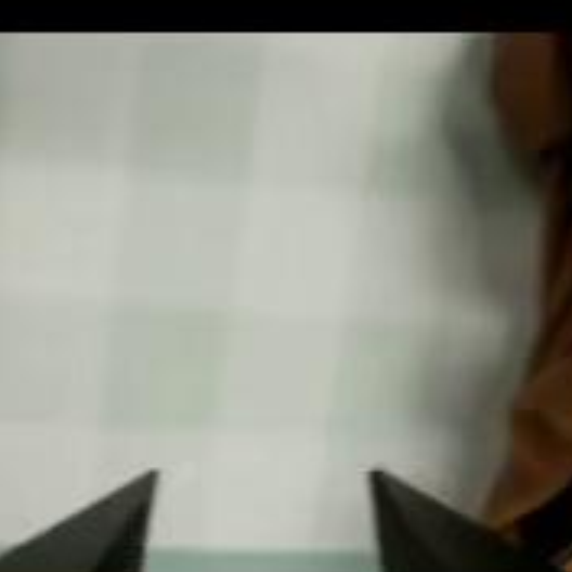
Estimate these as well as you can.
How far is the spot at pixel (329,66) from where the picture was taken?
The spot at pixel (329,66) sits about 27.0 cm away.
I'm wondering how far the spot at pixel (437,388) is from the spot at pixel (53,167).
~16.4 cm
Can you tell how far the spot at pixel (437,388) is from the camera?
I'd estimate 29.0 cm.
